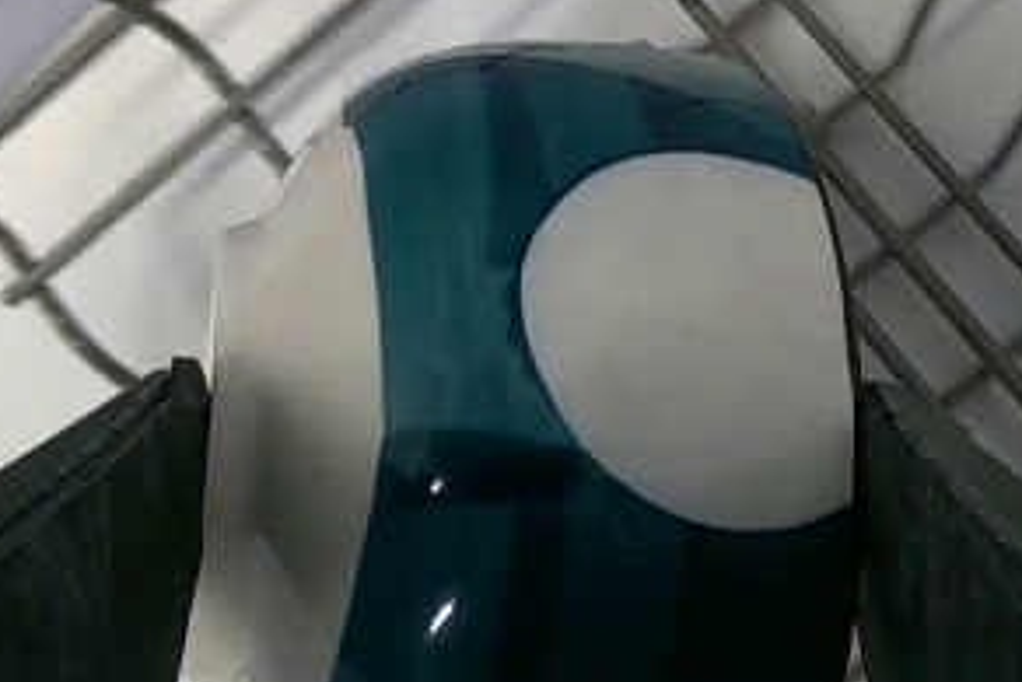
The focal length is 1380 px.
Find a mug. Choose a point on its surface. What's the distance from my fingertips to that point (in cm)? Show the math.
Where the fingertips would meet: pixel (531, 406), depth ≈ 14.9 cm
Mug: pixel (526, 599), depth ≈ 11.9 cm
Ahead = object depth − fingertip depth = 11.9 − 14.9 = -3.0 cm
Right of the fingertips ≈ 0.1 cm
Down from the fingertips ≈ 1.3 cm
Total distance = √(ahead² + right² + down²) = √((-3.0)² + 0.1² + 1.3²) = 3.3 cm
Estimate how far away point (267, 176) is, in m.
0.318
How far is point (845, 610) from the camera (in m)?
0.128
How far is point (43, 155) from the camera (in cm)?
34.3
